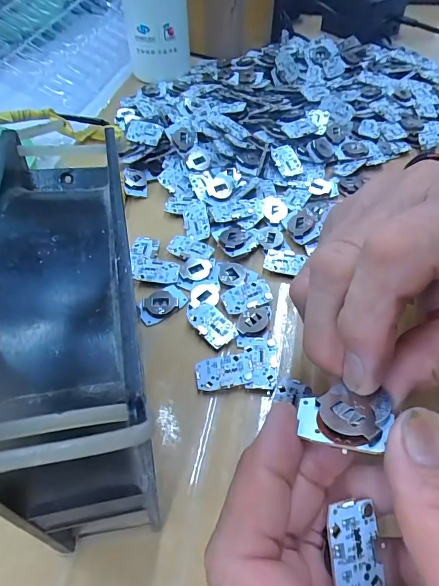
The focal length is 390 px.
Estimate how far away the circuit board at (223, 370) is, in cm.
20.6
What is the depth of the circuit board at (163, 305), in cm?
23.8
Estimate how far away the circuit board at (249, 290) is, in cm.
24.4
